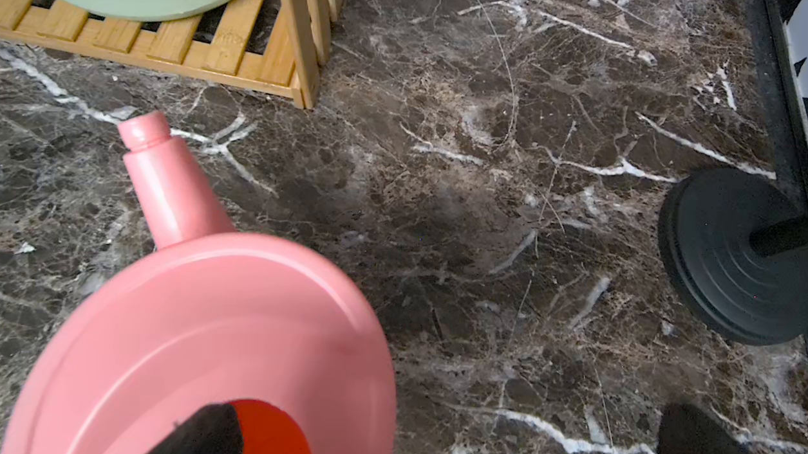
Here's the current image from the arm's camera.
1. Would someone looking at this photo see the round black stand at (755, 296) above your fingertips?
yes
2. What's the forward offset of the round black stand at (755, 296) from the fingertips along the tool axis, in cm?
15.1
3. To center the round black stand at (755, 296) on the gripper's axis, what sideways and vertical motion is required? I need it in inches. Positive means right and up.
+7.7, -3.9
